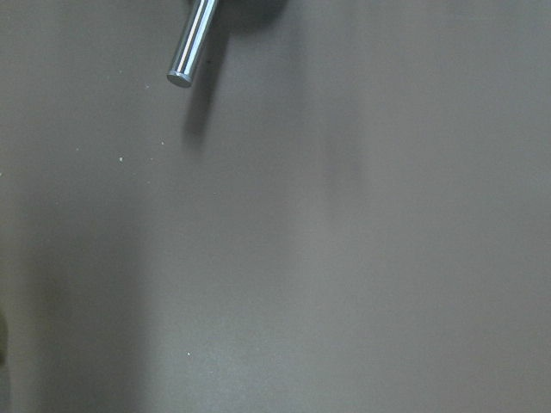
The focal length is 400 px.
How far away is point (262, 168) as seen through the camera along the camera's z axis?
349mm

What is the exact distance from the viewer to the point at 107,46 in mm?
338

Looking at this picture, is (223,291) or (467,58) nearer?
(223,291)

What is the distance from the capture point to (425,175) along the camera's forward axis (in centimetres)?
36.3

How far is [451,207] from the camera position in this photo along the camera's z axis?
1.197 feet

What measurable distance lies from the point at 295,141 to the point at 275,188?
4.6 cm

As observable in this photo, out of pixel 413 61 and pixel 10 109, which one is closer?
pixel 10 109

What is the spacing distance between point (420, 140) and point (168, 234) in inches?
9.45

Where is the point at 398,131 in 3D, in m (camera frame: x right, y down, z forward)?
(0.110, -0.067, 0.361)

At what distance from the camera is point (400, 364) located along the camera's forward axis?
0.357m

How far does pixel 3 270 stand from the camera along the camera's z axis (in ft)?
1.069

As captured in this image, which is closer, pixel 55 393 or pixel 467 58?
pixel 55 393

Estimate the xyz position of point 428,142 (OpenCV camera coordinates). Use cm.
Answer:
(13.9, -5.8, 36.4)

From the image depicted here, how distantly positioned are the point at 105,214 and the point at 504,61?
387mm

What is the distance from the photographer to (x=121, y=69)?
1.112ft

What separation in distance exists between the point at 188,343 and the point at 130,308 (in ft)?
0.187

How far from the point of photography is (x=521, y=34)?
375 millimetres

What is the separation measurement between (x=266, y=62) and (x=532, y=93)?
9.94 inches

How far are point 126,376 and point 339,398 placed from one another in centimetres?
18.4

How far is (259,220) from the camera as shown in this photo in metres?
0.348

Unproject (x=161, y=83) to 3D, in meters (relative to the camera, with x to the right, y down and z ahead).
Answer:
(-0.099, -0.104, 0.342)
